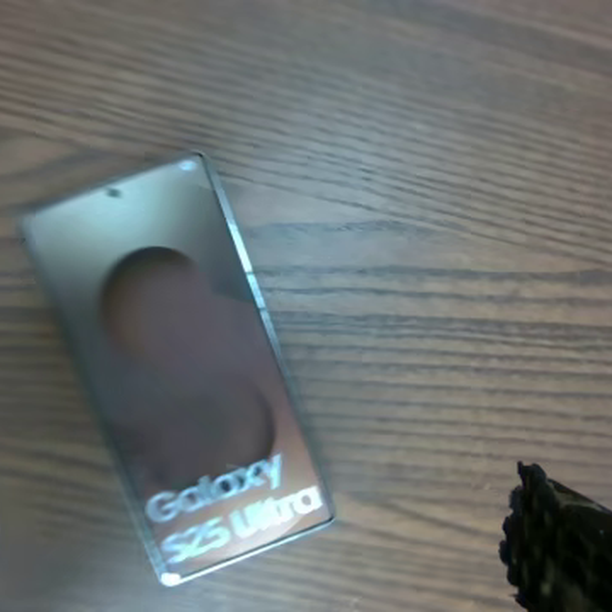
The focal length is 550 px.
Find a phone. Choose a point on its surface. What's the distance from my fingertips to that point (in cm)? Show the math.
Where the fingertips would meet: pixel (249, 502), depth ≈ 9.5 cm
Phone: pixel (135, 245), depth ≈ 21.6 cm
Ahead = object depth - fingertip depth = 21.6 - 9.5 = 12.1 cm
Right of the fingertips ≈ -4.6 cm
Down from the fingertips ≈ -5.8 cm
Straight-line distance = sqrt(ahead^2 + right^2 + down^2) = sqrt(12.1^2 + (-4.6)^2 + (-5.8)^2) = 14.2 cm
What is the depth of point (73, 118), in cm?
22.0
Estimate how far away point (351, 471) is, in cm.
24.3
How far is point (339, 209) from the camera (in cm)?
23.4
